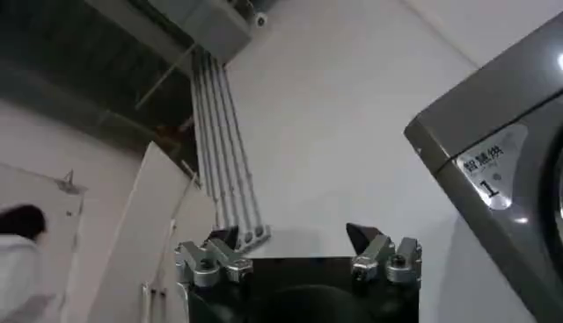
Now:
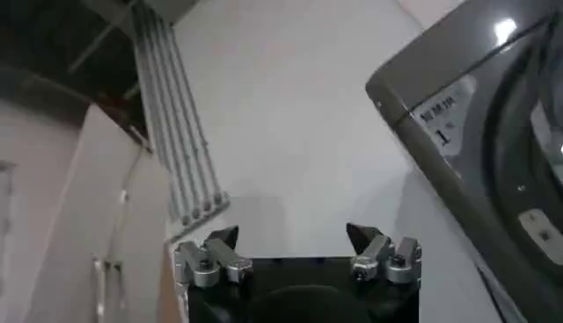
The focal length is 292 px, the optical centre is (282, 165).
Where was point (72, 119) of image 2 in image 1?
[137, 148]
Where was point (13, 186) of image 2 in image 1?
[83, 208]
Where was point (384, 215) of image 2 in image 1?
[431, 257]
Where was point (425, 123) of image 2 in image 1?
[469, 172]
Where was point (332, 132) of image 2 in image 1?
[376, 169]
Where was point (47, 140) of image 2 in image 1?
[113, 168]
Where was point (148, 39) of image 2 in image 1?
[203, 78]
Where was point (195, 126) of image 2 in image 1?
[241, 159]
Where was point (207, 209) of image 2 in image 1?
[248, 240]
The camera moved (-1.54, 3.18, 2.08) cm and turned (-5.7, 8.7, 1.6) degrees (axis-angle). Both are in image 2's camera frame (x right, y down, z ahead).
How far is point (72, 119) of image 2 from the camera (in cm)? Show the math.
Match in image 1: (137, 148)
Lens distortion: small
With the camera's turn undone = (137, 148) rotated by (5.7, -8.7, -1.6) degrees = (74, 121)
Shift in x = 74 - 72 = 2 px, too small to triangulate
Depth by eye: about 316.2 cm
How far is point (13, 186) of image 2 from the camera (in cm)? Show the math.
Match in image 1: (83, 208)
Lens distortion: small
With the camera's turn undone = (83, 208) rotated by (5.7, -8.7, -1.6) degrees = (14, 189)
Shift in y = 189 - 186 = 3 px, too small to triangulate
Depth by eye: about 232.7 cm
